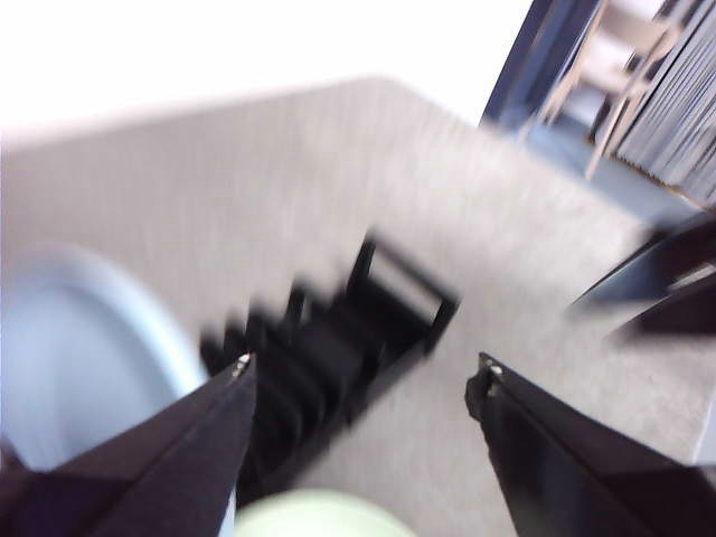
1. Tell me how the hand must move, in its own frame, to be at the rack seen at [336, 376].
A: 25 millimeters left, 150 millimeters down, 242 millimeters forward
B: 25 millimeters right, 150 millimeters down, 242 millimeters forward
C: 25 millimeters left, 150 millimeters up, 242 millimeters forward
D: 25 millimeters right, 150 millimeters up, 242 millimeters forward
A
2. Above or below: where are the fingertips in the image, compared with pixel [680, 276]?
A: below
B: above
A
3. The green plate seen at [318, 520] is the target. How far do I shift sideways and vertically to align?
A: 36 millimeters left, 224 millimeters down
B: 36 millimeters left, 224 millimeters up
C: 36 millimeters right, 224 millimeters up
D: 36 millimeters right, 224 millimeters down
A
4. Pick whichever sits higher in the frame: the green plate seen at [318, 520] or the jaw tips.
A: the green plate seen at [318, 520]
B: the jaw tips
B
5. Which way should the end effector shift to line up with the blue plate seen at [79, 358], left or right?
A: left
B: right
A
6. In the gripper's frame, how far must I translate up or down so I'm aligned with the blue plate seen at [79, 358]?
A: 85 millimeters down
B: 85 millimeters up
A
